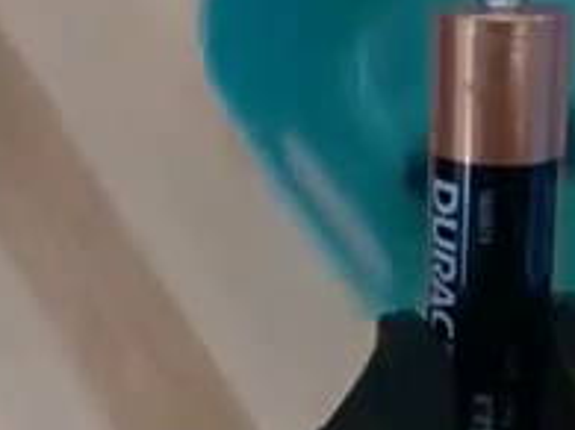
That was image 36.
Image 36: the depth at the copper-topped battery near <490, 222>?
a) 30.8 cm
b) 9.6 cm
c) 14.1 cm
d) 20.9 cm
b
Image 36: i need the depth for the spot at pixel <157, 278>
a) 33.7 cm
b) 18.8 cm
a
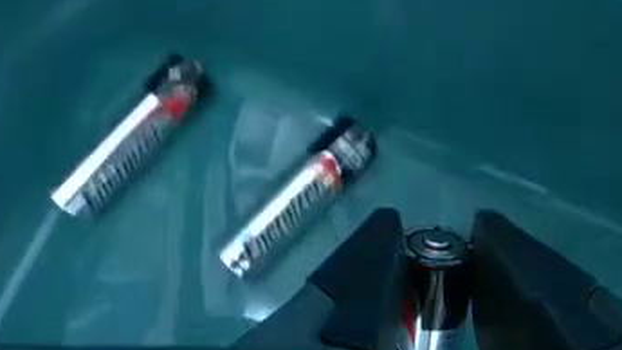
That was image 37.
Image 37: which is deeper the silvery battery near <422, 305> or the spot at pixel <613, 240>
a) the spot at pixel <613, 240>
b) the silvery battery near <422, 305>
a
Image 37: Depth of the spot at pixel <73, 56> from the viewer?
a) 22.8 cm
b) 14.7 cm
b
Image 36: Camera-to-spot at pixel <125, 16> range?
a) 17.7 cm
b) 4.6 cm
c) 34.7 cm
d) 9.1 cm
c
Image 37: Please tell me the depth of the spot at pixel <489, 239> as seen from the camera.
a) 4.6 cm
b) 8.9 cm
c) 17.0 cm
b
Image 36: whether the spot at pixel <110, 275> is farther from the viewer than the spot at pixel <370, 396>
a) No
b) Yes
b
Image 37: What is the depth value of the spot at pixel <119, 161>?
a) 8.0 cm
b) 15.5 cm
b
